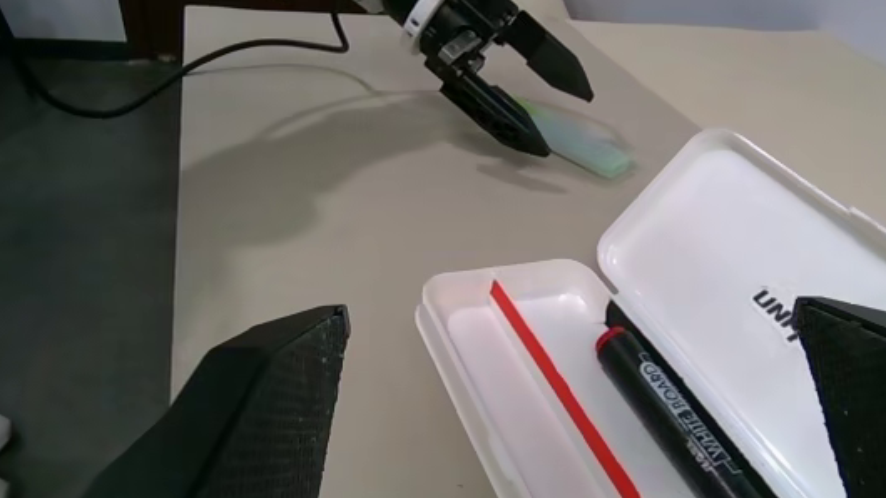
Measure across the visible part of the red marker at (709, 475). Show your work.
True size ≈ 1.9 cm
Edges: (694, 487), (732, 459)
Size in the image = √((732 - 694)² + (487 - 459)²) = 47 px
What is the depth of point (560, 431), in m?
0.277
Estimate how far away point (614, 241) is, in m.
0.366
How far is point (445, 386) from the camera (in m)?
0.291
